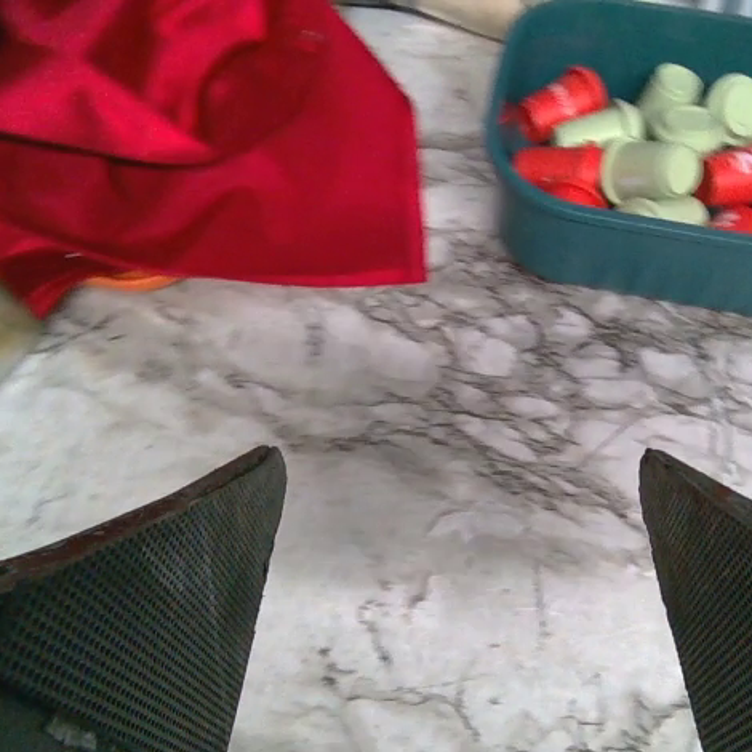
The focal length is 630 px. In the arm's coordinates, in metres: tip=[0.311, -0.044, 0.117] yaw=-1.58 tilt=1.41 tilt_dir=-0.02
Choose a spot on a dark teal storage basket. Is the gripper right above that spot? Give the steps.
Dark teal storage basket: at (560, 240)
Spot straight below the gripper: (432, 575)
Gap right in the image ≈ 0.053 m
Gap up in the image ≈ 0.135 m
Image right, in the arm's axes = (cos(yaw), sin(yaw)) = (cos(-1.58), sin(-1.58)) = (-0.009, -1.000)
Image up, in the arm's axes = (-sin(yaw), cos(yaw)) = (1.000, -0.009)
Move = gap right · image right + gap up · image up = 0.053 · (-0.009, -1.000) + 0.135 · (1.000, -0.009) = (0.135, -0.054) m
Goal = tip + move = (0.311, -0.044) + (0.135, -0.054) = (0.446, -0.098) m
Length of the move = √(0.135² + (-0.054)²) = 0.145 m
Lined up (within 0.02 m)? 0.145 ≥ 0.02, so no
